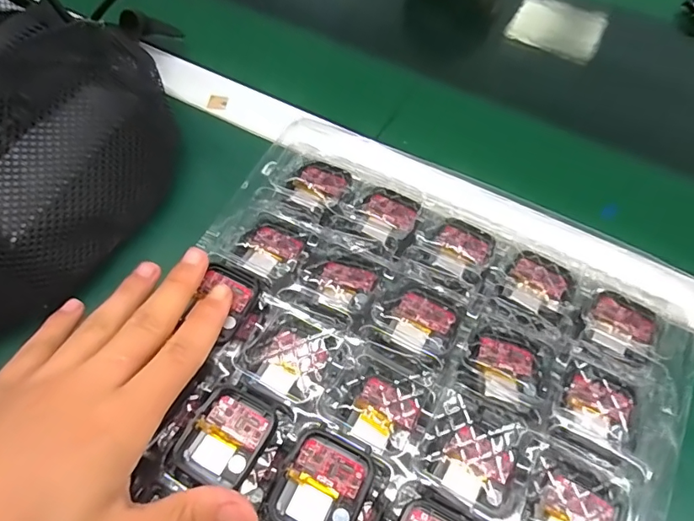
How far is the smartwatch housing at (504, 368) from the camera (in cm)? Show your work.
Endpoints: (469, 361), (538, 361)
Real size ≈ 3.6 cm
Size in the image = 538 − 469 = 69 px
Focal length ≈ 490 px
Distance from the camera = focal length × real size / size in the image = 490 × 3.6 / 69 = 25.6 cm
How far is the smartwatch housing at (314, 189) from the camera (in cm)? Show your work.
Endpoints: (295, 171), (342, 201)
Real size ≈ 3.5 cm
Size in the image = √((342 − 295)² + (201 − 171)²) = 56 px
Distance from the camera = focal length × real size / size in the image = 490 × 3.5 / 56 = 30.6 cm
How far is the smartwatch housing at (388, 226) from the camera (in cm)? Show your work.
Endpoints: (415, 202), (386, 251)
Real size ≈ 3.6 cm
Size in the image = √((415 − 386)² + (251 − 202)²) = 57 px
Distance from the camera = focal length × real size / size in the image = 490 × 3.6 / 57 = 30.9 cm
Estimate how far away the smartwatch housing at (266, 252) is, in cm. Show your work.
Endpoints: (293, 226), (254, 274)
Real size ≈ 3.7 cm
Size in the image = √((293 − 254)² + (274 − 226)²) = 62 px
Distance from the camera = focal length × real size / size in the image = 490 × 3.7 / 62 = 29.2 cm
